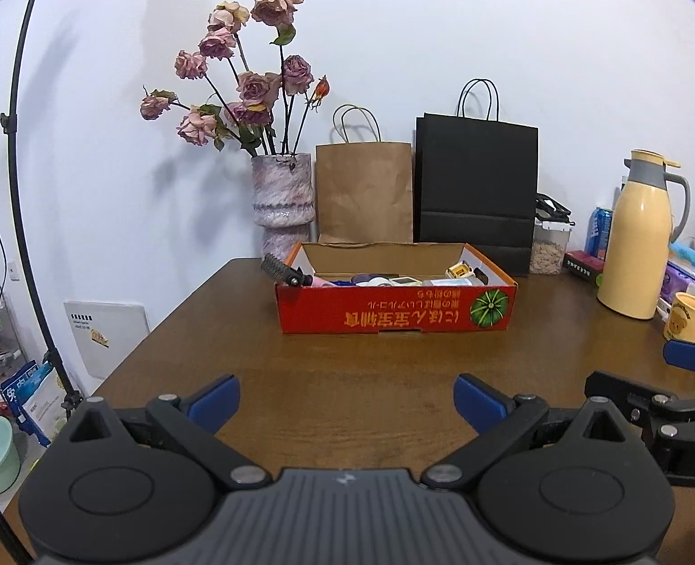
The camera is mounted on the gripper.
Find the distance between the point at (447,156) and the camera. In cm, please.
The depth is 59.9 centimetres.

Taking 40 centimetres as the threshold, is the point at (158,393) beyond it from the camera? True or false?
False.

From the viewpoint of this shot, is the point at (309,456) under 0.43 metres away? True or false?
True.

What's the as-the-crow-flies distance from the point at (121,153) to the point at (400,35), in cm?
Close to 77.3 centimetres.

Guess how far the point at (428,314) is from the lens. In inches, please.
The depth is 16.9 inches.

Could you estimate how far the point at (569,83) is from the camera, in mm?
589 millimetres.

